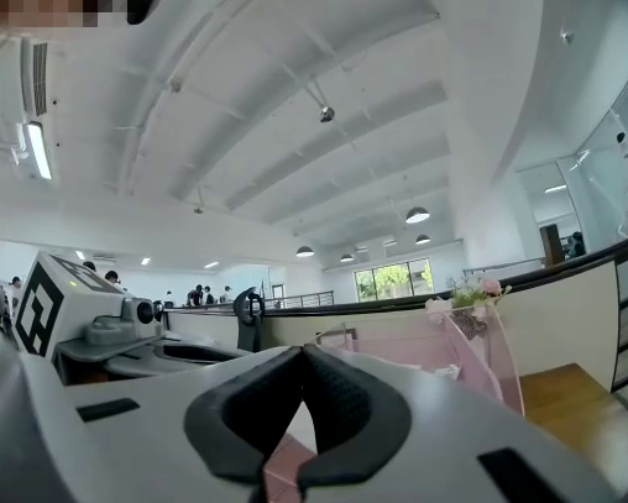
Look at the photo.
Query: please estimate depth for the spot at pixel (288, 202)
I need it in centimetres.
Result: 469.0 centimetres.
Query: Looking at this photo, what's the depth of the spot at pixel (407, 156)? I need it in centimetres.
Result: 344.1 centimetres.
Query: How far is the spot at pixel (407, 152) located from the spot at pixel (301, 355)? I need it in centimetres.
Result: 431.6 centimetres.
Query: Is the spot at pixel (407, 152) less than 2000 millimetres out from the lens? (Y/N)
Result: N.
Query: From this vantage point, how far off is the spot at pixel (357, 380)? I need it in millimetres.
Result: 67 millimetres.
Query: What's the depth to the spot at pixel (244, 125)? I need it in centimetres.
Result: 240.4 centimetres.
